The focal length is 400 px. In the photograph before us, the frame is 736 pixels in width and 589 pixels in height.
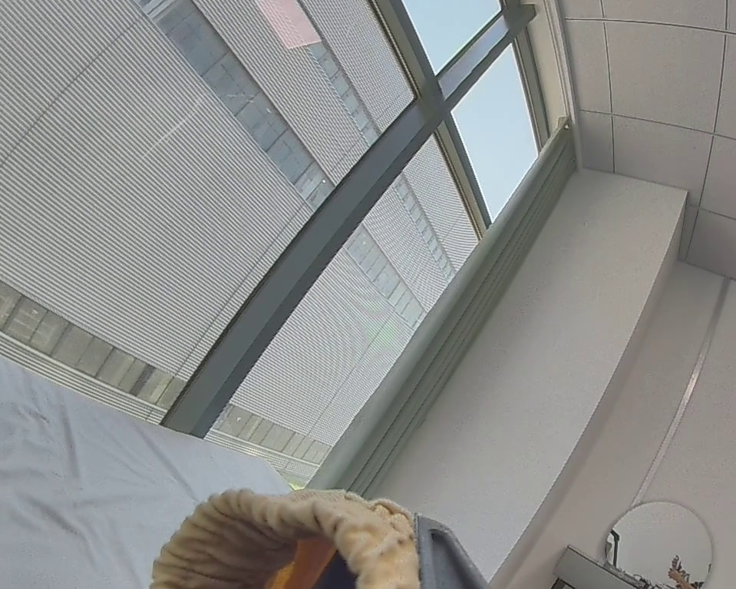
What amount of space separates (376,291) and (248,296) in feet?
1.912

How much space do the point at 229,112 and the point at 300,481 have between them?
1554 millimetres

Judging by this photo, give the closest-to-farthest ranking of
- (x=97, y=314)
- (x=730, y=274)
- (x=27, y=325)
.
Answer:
1. (x=27, y=325)
2. (x=97, y=314)
3. (x=730, y=274)

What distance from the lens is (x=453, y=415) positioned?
2006 mm

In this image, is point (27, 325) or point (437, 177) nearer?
point (27, 325)

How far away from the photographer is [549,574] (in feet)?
6.292

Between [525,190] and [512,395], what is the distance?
1142 mm

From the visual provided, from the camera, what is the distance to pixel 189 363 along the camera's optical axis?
52.45 inches

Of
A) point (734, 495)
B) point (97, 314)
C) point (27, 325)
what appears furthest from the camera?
point (734, 495)

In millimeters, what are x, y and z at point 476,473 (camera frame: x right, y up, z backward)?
(530, -875, -1789)

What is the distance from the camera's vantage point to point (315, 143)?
142.0 centimetres

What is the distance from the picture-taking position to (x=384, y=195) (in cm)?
164.0

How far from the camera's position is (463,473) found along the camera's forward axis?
1813 millimetres

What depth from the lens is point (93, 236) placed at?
991 millimetres

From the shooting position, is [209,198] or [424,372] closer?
[209,198]

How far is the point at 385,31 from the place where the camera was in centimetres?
144.2

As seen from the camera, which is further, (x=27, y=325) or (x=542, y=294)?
(x=542, y=294)

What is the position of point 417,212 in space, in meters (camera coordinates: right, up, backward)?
(0.226, 0.383, -1.822)

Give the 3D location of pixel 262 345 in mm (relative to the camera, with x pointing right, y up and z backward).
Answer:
(-368, -173, -1352)

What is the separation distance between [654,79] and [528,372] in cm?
171.8

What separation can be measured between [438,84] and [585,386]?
1.607m

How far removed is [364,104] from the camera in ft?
4.946

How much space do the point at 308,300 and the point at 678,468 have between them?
241.7 centimetres
